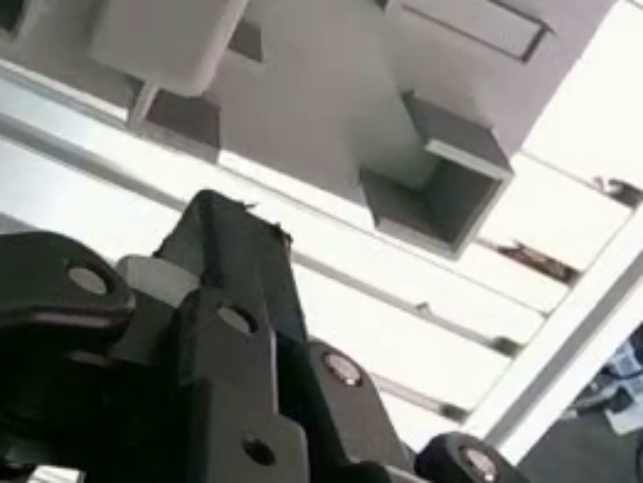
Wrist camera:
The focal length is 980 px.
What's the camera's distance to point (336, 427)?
Around 4.6 in.
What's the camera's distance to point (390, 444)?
Around 4.7 in.
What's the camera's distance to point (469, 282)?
Around 16.3 in.
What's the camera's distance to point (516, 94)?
Around 14.5 in.
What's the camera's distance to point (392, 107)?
Around 14.4 in.
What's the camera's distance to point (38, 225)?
Around 14.9 in.
